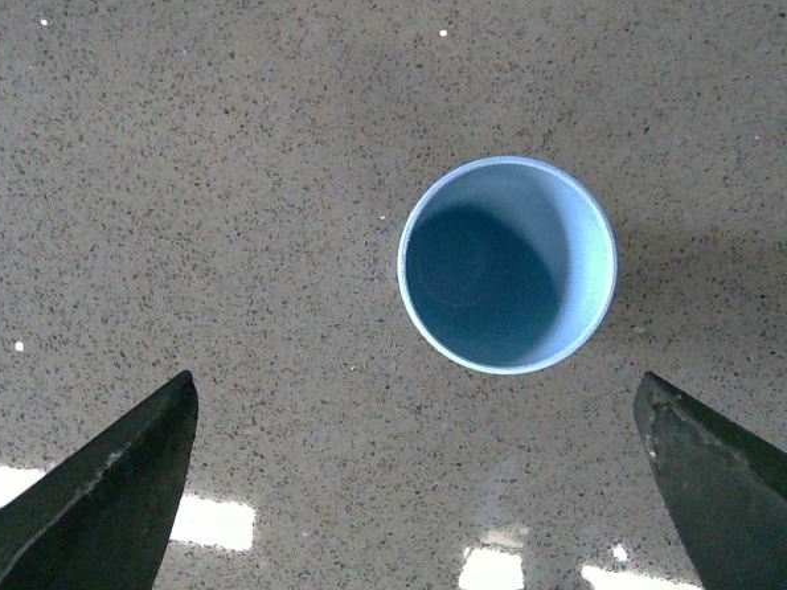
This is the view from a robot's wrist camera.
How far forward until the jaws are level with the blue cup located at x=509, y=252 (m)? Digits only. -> 0.180
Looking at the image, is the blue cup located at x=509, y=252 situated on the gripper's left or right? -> right
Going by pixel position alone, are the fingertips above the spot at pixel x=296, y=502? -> yes
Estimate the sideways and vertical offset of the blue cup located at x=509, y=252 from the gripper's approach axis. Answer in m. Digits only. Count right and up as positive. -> (0.071, -0.061)
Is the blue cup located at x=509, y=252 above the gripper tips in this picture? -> yes
